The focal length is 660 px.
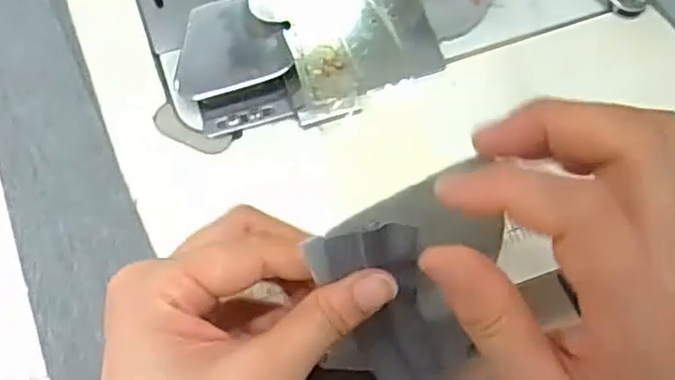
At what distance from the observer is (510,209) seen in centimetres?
19.1

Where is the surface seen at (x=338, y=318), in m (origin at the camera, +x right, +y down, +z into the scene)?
(0.001, 0.046, 0.237)

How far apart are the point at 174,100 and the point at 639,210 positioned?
232mm

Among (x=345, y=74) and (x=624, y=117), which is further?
(x=345, y=74)

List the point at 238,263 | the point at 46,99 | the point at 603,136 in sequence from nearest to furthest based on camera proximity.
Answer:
the point at 603,136 → the point at 238,263 → the point at 46,99

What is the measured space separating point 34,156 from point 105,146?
3.3 cm

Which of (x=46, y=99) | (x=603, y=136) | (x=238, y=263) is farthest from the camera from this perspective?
(x=46, y=99)

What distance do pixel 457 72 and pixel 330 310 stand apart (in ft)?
0.537

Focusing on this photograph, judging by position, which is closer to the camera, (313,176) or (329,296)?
(329,296)

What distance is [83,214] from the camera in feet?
1.034

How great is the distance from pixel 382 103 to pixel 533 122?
0.145 metres

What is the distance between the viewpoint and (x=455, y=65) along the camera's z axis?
1.134 feet

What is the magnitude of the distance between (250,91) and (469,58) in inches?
4.58

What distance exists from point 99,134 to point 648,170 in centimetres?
25.5

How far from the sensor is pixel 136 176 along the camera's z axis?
32.7cm

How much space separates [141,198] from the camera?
1.062 ft

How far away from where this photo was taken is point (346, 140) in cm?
33.8

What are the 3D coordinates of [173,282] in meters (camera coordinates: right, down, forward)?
(-0.055, 0.031, 0.222)

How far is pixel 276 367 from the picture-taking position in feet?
0.724

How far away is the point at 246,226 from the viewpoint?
0.839 ft

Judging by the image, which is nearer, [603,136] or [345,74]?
[603,136]

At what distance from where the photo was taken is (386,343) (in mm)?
311

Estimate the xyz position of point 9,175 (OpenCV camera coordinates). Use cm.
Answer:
(-15.8, -0.7, 32.3)
